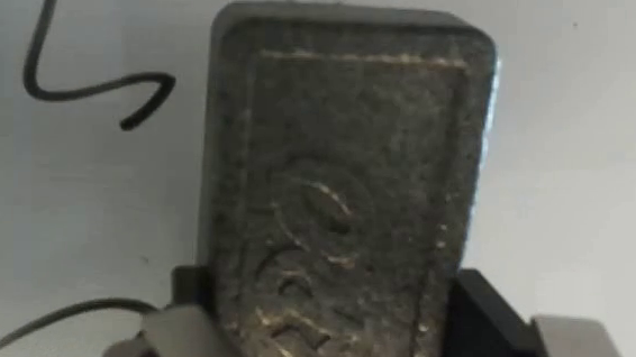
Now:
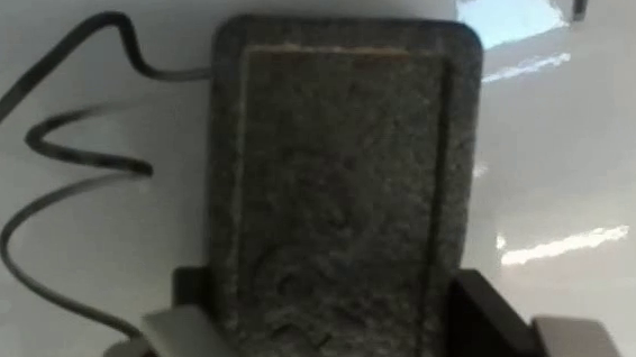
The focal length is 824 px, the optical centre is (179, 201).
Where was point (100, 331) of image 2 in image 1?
out of view
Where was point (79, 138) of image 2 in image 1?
out of view
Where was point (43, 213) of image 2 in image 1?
out of view
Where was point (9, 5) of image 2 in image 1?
out of view
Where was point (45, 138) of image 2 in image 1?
out of view
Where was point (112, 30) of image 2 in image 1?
out of view
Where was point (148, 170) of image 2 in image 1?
out of view
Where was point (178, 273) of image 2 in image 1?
on the gripper
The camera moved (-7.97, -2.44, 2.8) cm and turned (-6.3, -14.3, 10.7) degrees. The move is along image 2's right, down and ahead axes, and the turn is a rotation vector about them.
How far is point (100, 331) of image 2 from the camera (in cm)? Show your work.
Same point in image 1: out of view, so can't triangulate
Depth ≈ 20.1 cm
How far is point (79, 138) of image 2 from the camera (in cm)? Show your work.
Same point in image 1: out of view, so can't triangulate
Depth ≈ 19.2 cm
